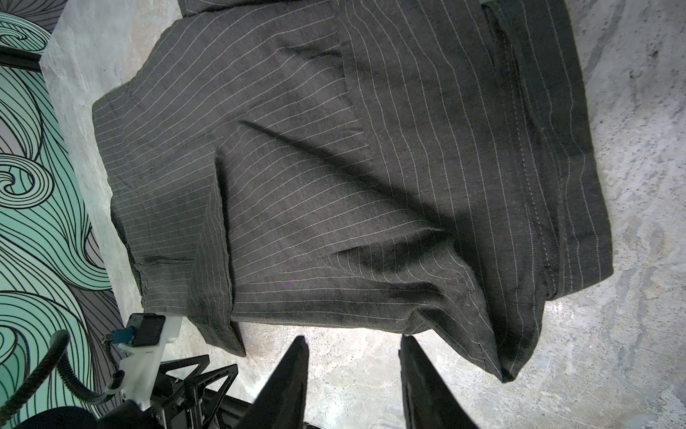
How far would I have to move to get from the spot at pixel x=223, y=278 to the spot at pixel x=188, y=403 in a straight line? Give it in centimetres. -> 14.1cm.
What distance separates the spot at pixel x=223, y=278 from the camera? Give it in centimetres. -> 34.9cm.
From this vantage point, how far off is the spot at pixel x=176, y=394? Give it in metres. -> 0.283m.
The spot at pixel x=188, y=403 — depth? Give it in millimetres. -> 293mm.
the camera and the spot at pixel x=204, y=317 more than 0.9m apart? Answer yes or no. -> No.
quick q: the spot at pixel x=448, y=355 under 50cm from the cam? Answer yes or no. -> Yes.
